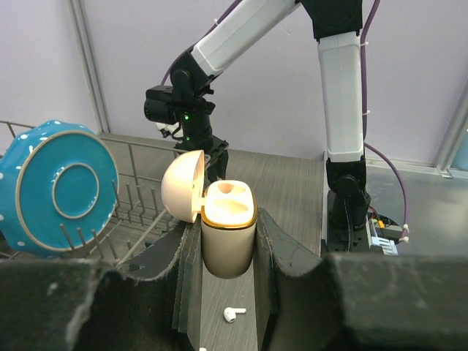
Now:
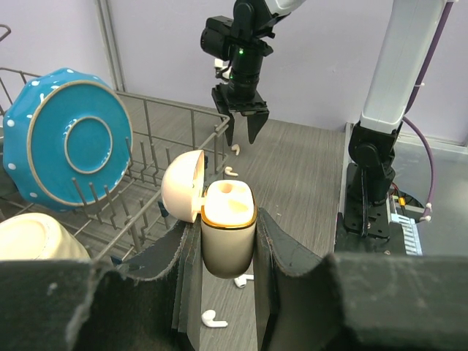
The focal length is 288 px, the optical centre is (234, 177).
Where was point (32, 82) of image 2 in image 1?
[21, 136]
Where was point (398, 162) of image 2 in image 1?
[374, 186]
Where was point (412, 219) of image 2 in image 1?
[392, 241]
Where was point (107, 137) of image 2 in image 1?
[94, 182]
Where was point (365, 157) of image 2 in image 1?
[340, 185]
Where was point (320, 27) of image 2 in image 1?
[291, 67]
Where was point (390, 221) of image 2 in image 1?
[370, 244]
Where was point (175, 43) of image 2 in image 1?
hidden
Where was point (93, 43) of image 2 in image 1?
[79, 90]
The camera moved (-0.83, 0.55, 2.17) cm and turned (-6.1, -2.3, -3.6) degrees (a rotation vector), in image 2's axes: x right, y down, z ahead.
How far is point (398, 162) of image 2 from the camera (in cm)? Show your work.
In image 1: (374, 186)
Lens distortion: small
Without the rotation = (374, 186) rotated by (6.1, 2.3, 3.6) degrees = (389, 165)
Shift in x = 389 - 398 = -9 px, too small to triangulate
Depth by eye ~ 62.8 cm
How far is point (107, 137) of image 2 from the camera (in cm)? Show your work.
In image 1: (94, 182)
Lens distortion: small
Without the rotation = (94, 182) rotated by (6.1, 2.3, 3.6) degrees = (108, 143)
Shift in y = 143 - 137 = 6 px, too small to triangulate
Depth by eye ~ 42.0 cm
